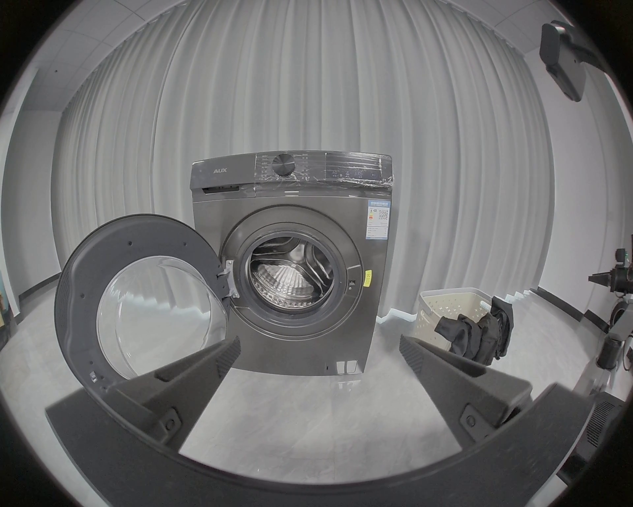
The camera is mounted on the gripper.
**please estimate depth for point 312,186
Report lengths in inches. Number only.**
17.2

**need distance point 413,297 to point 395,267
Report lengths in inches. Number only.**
10.6

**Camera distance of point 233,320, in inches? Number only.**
22.2

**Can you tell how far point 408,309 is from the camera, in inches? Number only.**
41.8

